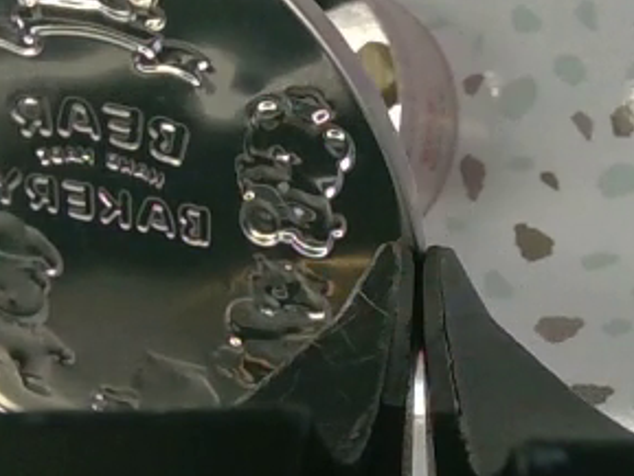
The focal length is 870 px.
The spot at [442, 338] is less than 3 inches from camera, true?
No
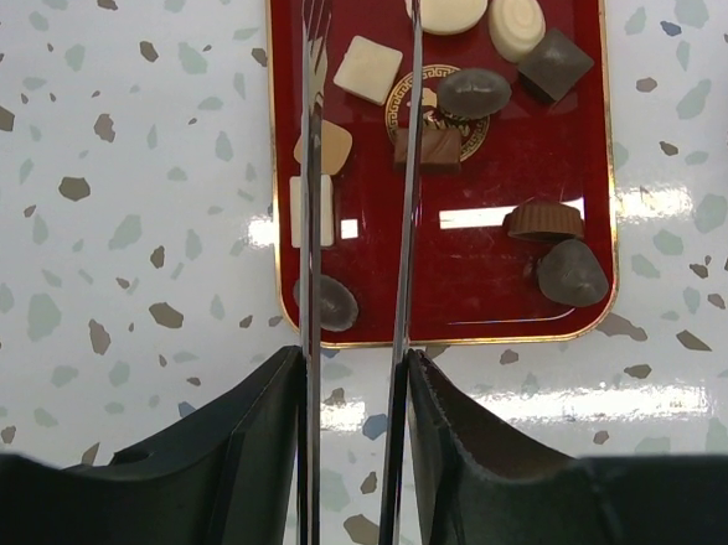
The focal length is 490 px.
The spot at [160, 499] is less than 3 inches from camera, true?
Yes
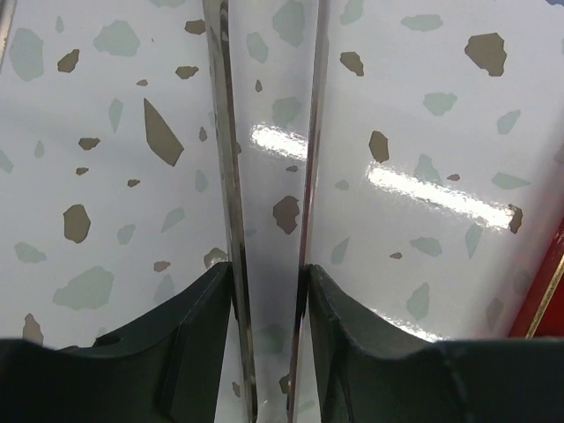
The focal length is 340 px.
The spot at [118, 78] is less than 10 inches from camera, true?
Yes
